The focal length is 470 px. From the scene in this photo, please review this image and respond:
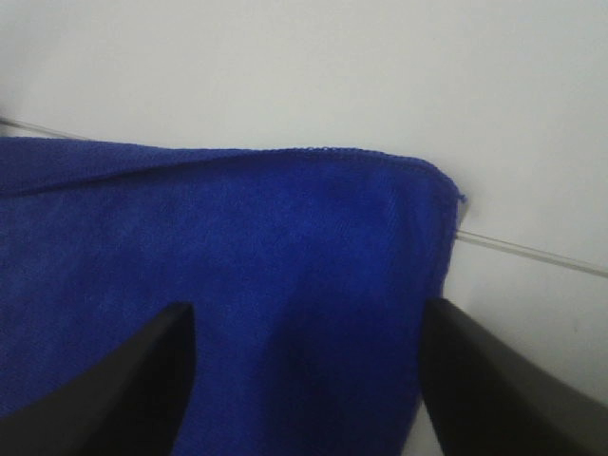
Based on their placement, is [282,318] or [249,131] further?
[249,131]

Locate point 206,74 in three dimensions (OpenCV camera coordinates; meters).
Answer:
(-0.049, -0.069, 0.241)

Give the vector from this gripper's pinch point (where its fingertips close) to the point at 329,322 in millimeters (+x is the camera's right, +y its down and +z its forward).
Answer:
(8, 6, 41)

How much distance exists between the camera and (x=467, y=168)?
17.8cm

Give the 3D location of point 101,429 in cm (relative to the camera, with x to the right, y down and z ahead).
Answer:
(-2.9, 3.1, 6.8)

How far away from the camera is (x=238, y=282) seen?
177mm

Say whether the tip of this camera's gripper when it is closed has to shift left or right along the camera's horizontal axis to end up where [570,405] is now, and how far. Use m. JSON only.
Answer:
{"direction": "right", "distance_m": 0.040}

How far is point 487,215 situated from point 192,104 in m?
0.15

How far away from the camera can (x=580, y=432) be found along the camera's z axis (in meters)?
0.07

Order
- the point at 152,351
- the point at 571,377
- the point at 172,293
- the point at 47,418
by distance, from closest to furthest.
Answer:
the point at 47,418, the point at 152,351, the point at 571,377, the point at 172,293

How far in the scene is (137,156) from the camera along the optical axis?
21.2 cm

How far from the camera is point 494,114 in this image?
0.19 meters

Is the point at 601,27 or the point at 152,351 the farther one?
the point at 601,27

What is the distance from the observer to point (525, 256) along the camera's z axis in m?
0.16

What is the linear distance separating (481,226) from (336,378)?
0.235 feet

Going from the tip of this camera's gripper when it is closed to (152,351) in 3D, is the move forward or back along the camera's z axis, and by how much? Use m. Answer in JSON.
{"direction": "back", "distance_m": 0.030}

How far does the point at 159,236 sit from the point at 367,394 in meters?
0.10

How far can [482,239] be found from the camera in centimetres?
16.4

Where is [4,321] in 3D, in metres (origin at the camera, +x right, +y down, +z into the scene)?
(-0.121, 0.044, 0.193)

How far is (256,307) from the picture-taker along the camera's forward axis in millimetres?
170

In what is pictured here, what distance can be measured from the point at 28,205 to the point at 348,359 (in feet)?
0.55

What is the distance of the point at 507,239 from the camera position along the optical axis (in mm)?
162

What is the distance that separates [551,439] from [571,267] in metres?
0.10

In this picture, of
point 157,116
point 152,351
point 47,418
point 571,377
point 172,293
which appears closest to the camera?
point 47,418

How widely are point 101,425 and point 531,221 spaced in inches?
5.69

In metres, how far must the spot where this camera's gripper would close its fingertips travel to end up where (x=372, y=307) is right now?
0.05

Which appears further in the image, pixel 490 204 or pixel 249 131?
pixel 249 131
